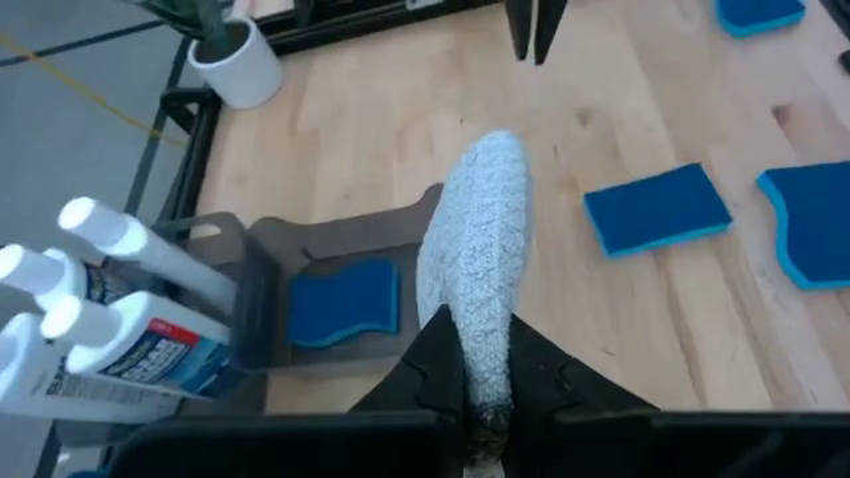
Wiping the photo from its left edge toward its right edge, which gets reached sooner, the blue sponge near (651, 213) or the white bottle near (43, 392)?
=> the white bottle
Using column numbers that increase to the right, is the column of the white bottle near (43, 392) the bigger number compared with the blue sponge?
=> no
